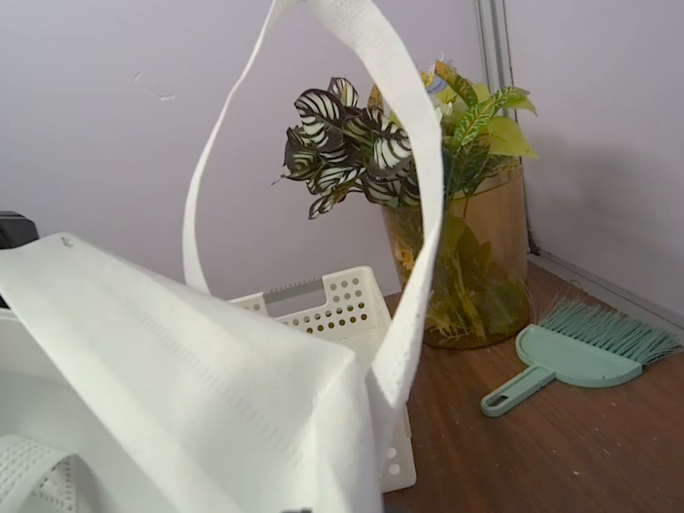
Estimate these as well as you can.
| the surface at [584, 85] depth | 21.3 in. |
| farther one between the surface at [145, 123] and the surface at [394, 395] | The surface at [145, 123]. |
| depth reading for the surface at [569, 255] | 25.8 in. |
| camera range to the surface at [10, 289] | 6.2 in. |
| deeper of the surface at [159, 287] and the surface at [170, 165] | The surface at [170, 165]. |
| distance from the surface at [145, 123] to the surface at [10, 289] | 21.2 in. |
| the surface at [170, 165] ↔ the surface at [584, 85] distance | 20.8 in. |
